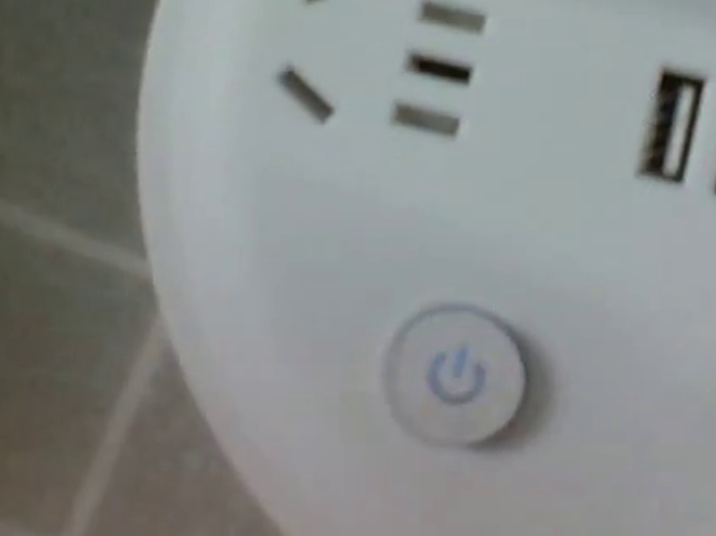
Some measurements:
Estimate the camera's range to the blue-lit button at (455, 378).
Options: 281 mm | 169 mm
169 mm
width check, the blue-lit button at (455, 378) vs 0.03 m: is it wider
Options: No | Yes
No
